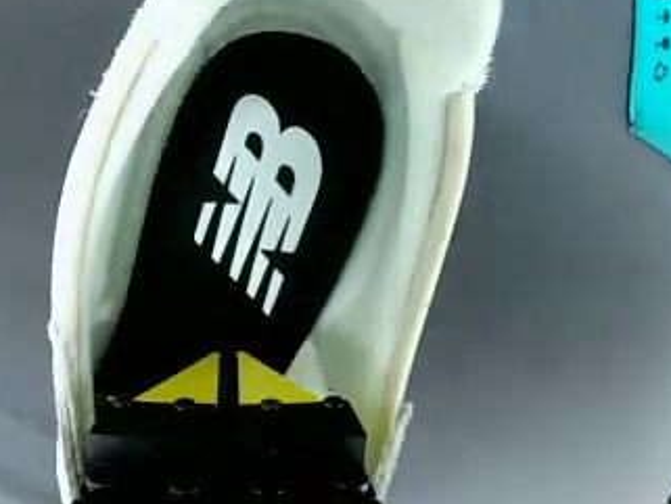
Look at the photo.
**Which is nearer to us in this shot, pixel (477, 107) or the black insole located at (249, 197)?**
The black insole located at (249, 197) sits closer.

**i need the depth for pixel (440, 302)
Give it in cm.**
It's about 18.7 cm away.

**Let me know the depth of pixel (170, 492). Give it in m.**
Its depth is about 0.066 m.

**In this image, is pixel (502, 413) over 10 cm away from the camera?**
yes

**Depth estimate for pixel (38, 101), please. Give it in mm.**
About 130 mm from the camera.

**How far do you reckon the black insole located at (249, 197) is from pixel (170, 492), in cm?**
About 8.0 cm, straight-line.

